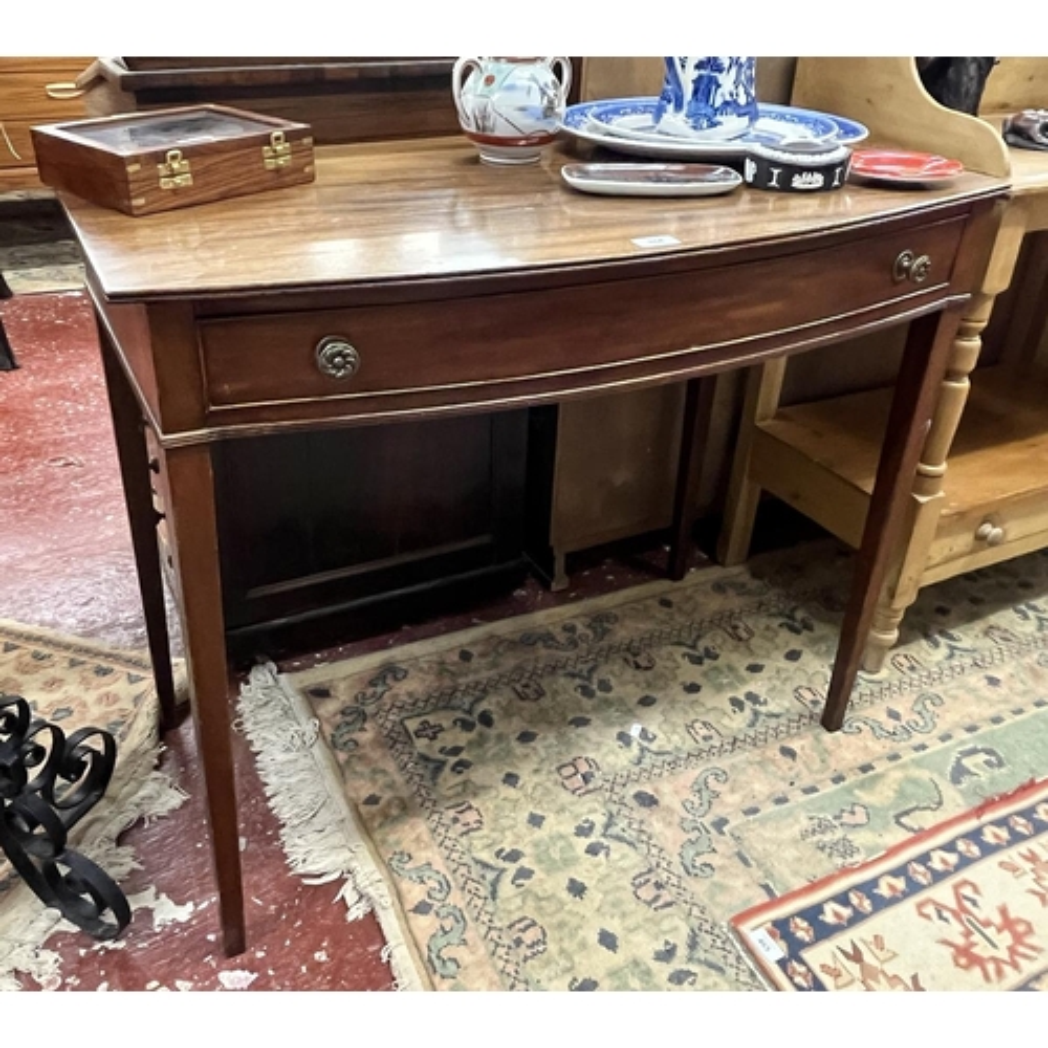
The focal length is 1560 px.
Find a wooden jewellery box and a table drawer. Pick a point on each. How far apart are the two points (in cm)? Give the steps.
Wooden jewellery box: pixel (172, 156), depth ≈ 169.2 cm
Table drawer: pixel (564, 325), depth ≈ 167.9 cm
Difference in the image plane ≈ 46.2 cm
Depth difference = 169.2 - 167.9 = 1.3 cm
Straight-line distance = √(difference in the image plane² + depth difference²) = √(46.2² + 1.3²) = 46.2 cm
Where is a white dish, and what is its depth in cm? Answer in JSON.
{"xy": [650, 179], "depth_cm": 185.3}
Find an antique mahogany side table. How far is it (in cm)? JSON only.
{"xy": [483, 338], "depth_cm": 164.6}
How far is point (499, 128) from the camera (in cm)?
193.8
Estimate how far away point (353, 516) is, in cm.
245.5
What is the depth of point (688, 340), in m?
1.77
